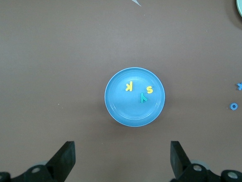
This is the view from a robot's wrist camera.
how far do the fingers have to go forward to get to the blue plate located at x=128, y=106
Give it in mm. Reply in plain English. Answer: 382 mm from the fingertips.
